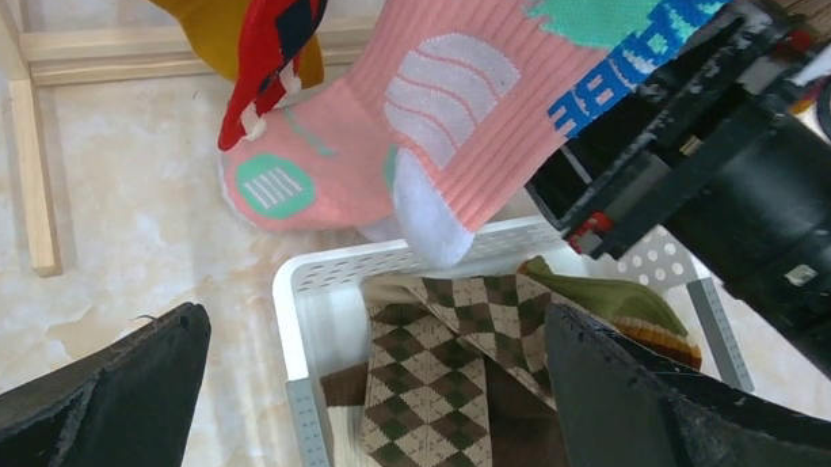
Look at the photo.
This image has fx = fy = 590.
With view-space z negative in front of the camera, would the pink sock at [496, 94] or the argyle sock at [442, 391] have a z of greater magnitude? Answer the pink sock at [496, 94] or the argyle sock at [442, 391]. the argyle sock
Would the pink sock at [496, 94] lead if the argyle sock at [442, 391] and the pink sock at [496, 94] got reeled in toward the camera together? yes
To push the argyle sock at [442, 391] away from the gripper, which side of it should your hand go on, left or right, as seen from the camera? left
